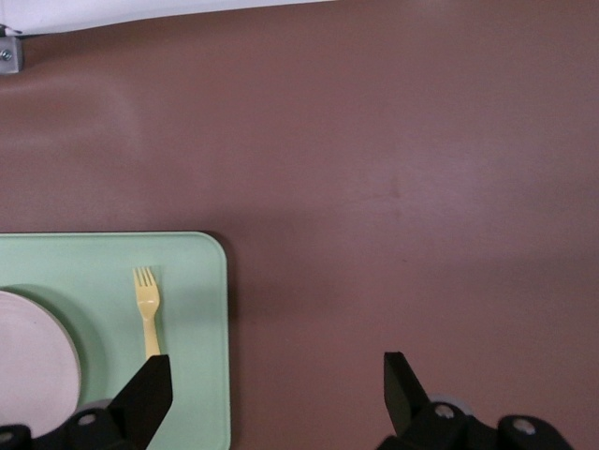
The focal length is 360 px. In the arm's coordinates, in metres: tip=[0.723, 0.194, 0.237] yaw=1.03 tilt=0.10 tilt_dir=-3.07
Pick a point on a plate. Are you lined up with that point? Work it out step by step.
Plate: at (40, 374)
Spot straight below the gripper: (303, 274)
Offset right in the image ≈ -0.296 m
Offset up in the image ≈ -0.109 m
Image right, in the arm's axes = (cos(yaw), sin(yaw)) = (cos(1.03), sin(1.03)) = (0.515, 0.857)
Image up, in the arm's axes = (-sin(yaw), cos(yaw)) = (-0.857, 0.515)
Move = offset right × image right + offset up × image up = -0.296 × (0.515, 0.857) + (-0.109) × (-0.857, 0.515) = (-0.059, -0.310) m
New position = tip + move = (0.723, 0.194) + (-0.059, -0.310) = (0.664, -0.116) m
Length of the move = √((-0.059)² + (-0.310)²) = 0.316 m
Lined up (within 0.02 m)? 0.316 ≥ 0.02, so no
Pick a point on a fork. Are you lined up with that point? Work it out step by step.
Fork: at (146, 288)
Spot straight below the gripper: (303, 274)
Offset right in the image ≈ -0.176 m
Offset up in the image ≈ -0.014 m
Image right, in the arm's axes = (cos(yaw), sin(yaw)) = (cos(1.03), sin(1.03)) = (0.515, 0.857)
Image up, in the arm's axes = (-sin(yaw), cos(yaw)) = (-0.857, 0.515)
Move = offset right × image right + offset up × image up = -0.176 × (0.515, 0.857) + (-0.014) × (-0.857, 0.515) = (-0.079, -0.158) m
New position = tip + move = (0.723, 0.194) + (-0.079, -0.158) = (0.644, 0.036) m
Length of the move = √((-0.079)² + (-0.158)²) = 0.177 m
Lined up (within 0.02 m)? 0.177 ≥ 0.02, so no
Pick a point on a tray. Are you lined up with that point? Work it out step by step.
Tray: at (78, 274)
Spot straight below the gripper: (303, 274)
Offset right in the image ≈ -0.255 m
Offset up in the image ≈ 0.002 m
Image right, in the arm's axes = (cos(yaw), sin(yaw)) = (cos(1.03), sin(1.03)) = (0.515, 0.857)
Image up, in the arm's axes = (-sin(yaw), cos(yaw)) = (-0.857, 0.515)
Move = offset right × image right + offset up × image up = -0.255 × (0.515, 0.857) + 0.002 × (-0.857, 0.515) = (-0.133, -0.218) m
New position = tip + move = (0.723, 0.194) + (-0.133, -0.218) = (0.590, -0.024) m
Length of the move = √((-0.133)² + (-0.218)²) = 0.255 m
Lined up (within 0.02 m)? 0.255 ≥ 0.02, so no
